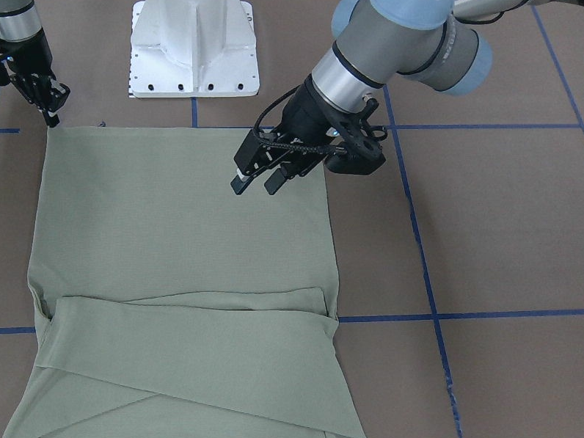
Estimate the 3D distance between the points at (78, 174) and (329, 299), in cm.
50.9
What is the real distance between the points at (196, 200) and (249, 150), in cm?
30.4
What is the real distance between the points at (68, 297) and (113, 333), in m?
0.094
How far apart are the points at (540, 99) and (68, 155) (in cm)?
97.8
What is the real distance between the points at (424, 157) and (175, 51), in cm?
54.3
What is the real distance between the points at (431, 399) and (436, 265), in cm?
23.7
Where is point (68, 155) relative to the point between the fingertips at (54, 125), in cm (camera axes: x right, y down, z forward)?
3.3, 6.1, -1.8
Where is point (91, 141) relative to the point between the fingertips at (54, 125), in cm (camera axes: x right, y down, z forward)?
7.2, 3.2, -0.5
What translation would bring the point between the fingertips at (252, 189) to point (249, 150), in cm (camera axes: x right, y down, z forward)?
-0.7, -3.6, -9.2
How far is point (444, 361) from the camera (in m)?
0.823
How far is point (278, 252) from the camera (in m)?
0.892
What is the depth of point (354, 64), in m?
0.550
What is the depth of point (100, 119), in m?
1.003
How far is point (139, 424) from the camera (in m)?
0.763
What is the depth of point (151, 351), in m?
0.806
